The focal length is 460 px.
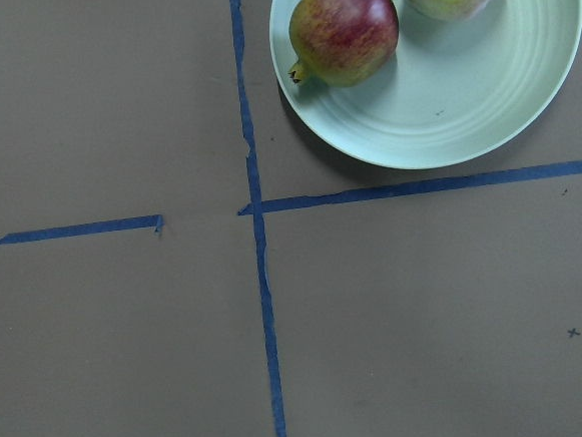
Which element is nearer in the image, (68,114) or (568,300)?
(568,300)

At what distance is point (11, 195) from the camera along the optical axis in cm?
46.1

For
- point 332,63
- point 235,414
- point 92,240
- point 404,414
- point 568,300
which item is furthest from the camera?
point 92,240

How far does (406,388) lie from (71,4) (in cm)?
46.6

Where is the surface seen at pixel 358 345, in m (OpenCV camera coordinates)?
(0.056, 0.107, 0.390)

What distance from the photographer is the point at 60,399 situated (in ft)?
1.481

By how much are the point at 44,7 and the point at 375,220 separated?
379 millimetres

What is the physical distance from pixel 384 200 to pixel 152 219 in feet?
0.690

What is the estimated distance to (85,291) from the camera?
444mm

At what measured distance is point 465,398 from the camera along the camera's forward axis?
0.373 metres

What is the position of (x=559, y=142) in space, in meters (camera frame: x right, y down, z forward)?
(0.208, -0.059, 0.356)

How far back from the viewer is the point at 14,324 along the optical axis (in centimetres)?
46.2

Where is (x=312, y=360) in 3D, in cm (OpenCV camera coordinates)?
(1.8, 12.2, 39.9)

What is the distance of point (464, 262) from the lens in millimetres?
372

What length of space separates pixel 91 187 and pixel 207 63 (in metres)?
0.161

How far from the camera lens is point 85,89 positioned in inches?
17.39

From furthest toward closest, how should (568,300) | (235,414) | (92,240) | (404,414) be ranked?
1. (92,240)
2. (235,414)
3. (404,414)
4. (568,300)

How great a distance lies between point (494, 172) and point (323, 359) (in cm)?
20.8

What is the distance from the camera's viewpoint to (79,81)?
44.3cm

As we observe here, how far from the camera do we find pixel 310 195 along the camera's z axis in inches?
15.65

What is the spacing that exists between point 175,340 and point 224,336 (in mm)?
48

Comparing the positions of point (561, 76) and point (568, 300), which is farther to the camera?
point (568, 300)

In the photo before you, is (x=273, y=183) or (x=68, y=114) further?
(x=68, y=114)
